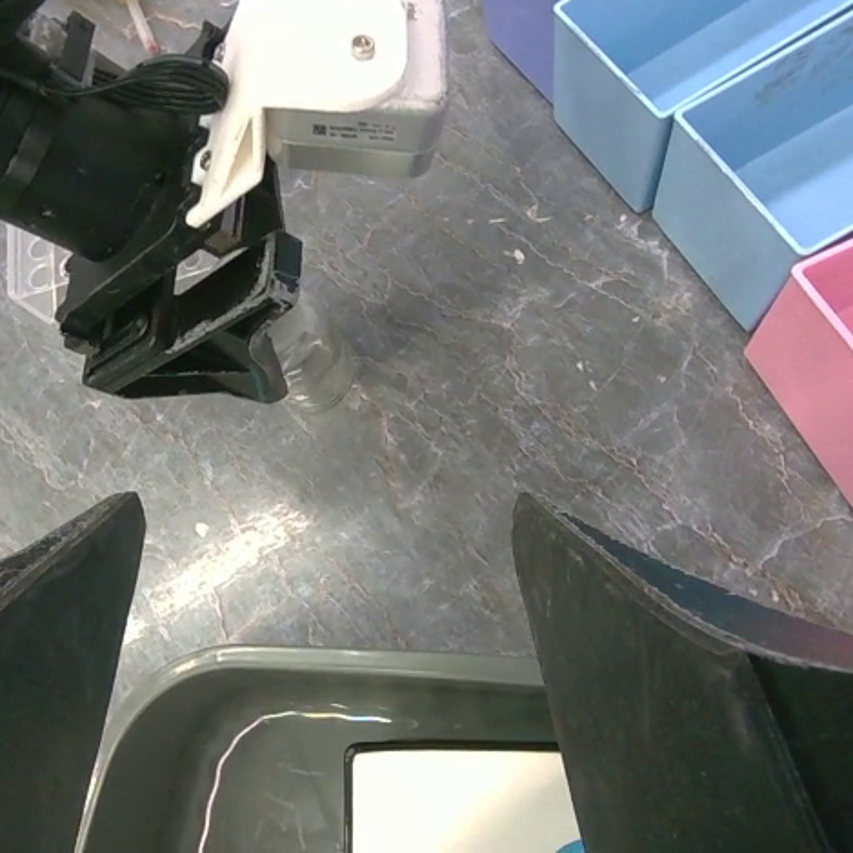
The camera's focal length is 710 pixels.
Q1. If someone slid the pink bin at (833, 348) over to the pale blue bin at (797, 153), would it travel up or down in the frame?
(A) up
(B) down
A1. (A) up

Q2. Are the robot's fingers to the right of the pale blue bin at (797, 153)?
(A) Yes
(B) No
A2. (B) No

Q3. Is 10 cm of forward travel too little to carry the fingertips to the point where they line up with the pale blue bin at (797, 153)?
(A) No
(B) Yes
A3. (B) Yes

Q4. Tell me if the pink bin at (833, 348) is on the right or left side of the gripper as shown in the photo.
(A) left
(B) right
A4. (B) right

